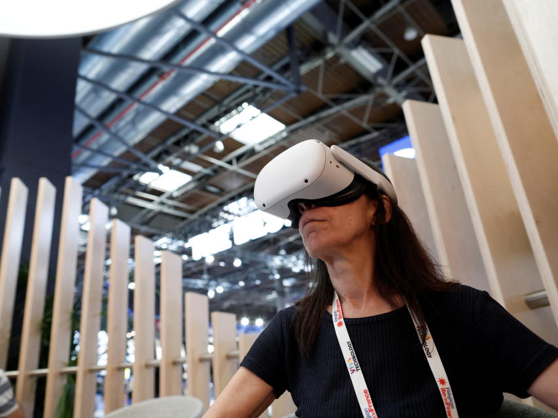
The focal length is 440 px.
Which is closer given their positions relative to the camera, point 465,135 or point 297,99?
point 465,135

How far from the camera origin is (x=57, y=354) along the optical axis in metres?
2.64

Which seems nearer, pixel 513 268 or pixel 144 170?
pixel 513 268

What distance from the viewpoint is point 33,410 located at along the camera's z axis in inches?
105

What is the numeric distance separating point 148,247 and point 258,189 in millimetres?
1814

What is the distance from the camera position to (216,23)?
14.3 feet

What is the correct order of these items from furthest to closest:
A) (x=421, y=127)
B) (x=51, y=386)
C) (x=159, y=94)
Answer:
(x=159, y=94)
(x=51, y=386)
(x=421, y=127)

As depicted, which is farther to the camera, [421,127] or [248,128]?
[248,128]

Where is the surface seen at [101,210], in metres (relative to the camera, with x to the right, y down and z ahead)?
(-1.18, 0.01, 2.91)

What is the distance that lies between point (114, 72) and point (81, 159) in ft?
7.40

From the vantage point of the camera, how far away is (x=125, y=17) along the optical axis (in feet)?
5.62

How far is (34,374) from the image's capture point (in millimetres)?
2709

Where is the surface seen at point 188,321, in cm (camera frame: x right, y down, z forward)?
(-44, 54, 212)

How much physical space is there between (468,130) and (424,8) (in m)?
4.21

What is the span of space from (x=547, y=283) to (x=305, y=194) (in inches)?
27.6

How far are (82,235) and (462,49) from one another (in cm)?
937

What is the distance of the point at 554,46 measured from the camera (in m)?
0.90

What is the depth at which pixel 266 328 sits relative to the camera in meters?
1.06

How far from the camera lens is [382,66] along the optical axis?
222 inches

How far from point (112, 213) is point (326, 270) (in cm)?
772

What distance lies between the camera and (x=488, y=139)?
1.56 meters

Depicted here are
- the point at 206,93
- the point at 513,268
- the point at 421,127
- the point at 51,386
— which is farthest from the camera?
the point at 206,93

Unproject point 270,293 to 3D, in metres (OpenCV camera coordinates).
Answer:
(-0.31, 3.04, 15.86)
